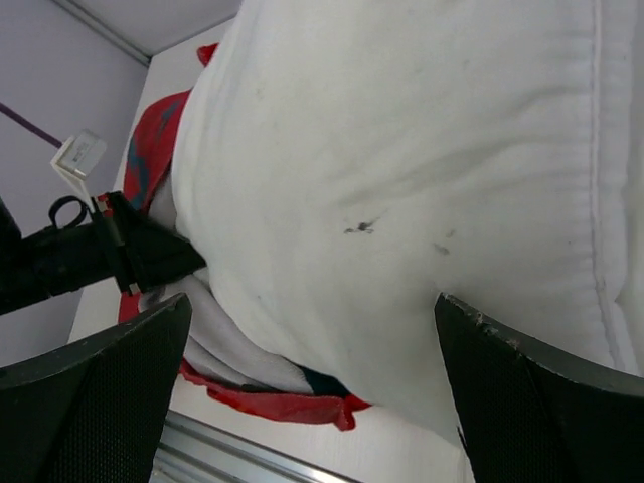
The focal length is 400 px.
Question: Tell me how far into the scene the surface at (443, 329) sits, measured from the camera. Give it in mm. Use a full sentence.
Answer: The distance between the lens and the surface at (443, 329) is 140 millimetres.

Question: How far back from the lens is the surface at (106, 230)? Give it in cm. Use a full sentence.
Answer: From the lens, the surface at (106, 230) is about 35.5 centimetres away.

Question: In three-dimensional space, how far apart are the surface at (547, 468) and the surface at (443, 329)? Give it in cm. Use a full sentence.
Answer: A straight line from the surface at (547, 468) to the surface at (443, 329) would be 6.5 centimetres long.

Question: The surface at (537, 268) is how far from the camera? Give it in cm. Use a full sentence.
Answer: From the lens, the surface at (537, 268) is about 12.8 centimetres away.

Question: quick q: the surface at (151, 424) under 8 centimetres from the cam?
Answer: no

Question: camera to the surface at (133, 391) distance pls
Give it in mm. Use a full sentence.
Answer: The range from the camera to the surface at (133, 391) is 102 millimetres.

